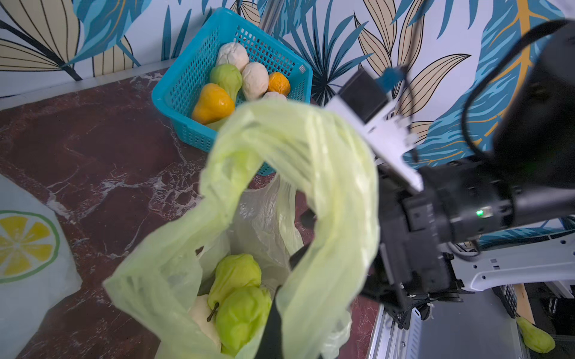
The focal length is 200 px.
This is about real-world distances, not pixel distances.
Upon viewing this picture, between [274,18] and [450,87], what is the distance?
55.6 cm

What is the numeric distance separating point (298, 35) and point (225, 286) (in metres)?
0.704

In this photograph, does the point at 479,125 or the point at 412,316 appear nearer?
the point at 412,316

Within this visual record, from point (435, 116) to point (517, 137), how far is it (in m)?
0.550

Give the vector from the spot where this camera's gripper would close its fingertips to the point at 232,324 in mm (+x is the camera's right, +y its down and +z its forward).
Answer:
(-61, 103, 130)

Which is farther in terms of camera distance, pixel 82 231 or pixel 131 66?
pixel 131 66

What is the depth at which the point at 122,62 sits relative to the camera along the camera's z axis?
1.381 ft

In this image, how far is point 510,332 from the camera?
652 mm

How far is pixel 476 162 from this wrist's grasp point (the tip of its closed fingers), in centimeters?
17.3

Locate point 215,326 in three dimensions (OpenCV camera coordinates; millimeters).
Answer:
(-90, 175, 254)

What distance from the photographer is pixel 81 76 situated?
380 mm

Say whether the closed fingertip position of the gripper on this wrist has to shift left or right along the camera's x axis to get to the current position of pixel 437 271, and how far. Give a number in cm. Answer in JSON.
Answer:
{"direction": "right", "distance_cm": 9.9}

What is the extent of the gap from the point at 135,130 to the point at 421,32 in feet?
2.207

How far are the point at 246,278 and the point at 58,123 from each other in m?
0.375

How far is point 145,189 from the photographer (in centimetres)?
33.9

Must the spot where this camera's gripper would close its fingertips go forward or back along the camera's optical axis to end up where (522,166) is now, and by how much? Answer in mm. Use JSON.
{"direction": "forward", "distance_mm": 34}

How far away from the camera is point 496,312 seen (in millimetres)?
664

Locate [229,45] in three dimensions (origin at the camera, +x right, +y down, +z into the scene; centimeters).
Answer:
(-14.0, -30.5, 49.2)

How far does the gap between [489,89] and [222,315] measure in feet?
2.320

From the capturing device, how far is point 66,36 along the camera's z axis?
12.72 inches

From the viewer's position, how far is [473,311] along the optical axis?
61.3 cm

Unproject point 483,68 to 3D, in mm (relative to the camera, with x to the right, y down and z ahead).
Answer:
(459, -240, 469)

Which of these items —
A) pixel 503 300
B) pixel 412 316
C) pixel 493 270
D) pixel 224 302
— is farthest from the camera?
pixel 503 300

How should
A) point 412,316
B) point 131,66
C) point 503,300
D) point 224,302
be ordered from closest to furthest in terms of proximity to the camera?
point 224,302
point 131,66
point 412,316
point 503,300

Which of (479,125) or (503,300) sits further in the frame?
(503,300)

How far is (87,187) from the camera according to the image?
0.303 metres

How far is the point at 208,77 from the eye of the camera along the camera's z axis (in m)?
0.493
